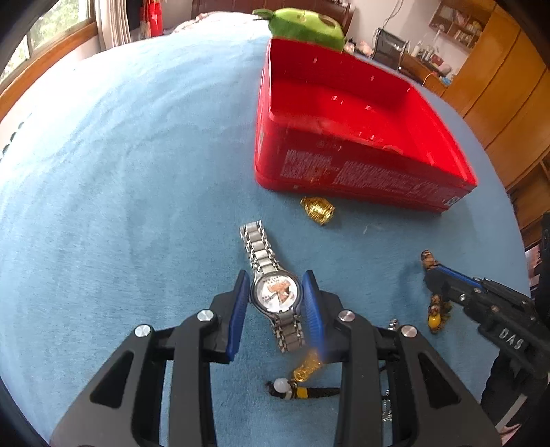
How far are the surface at [102, 282] and the surface at [217, 206] from each other? Roughly is fine. Write numbers in words. -> eleven centimetres
Please report the distance between the lens and the surface at [211, 110]. Roughly is fine. Write numbers in words. -> twenty centimetres
Tell me whether the surface at [282, 290] is closer to the camera than the surface at [441, 185]. Answer yes or no. -> yes
What's the camera depth reading for the surface at [217, 206]? Roughly is fine. Write numbers in words. -> fifteen centimetres
For this image, determine the depth of the surface at [199, 278]. Roughly is fine. Write numbers in words. -> thirteen centimetres
Let me know the depth of the surface at [217, 218]. Roughly is fine. Write numbers in words. -> fifteen centimetres
What's the distance to the surface at [102, 282] from the camera position? Roughly is fine. Write numbers in words. -> eleven centimetres
how far away is the surface at [282, 290] from the surface at [441, 185]
Roughly is fine. Write numbers in words. -> seventeen centimetres
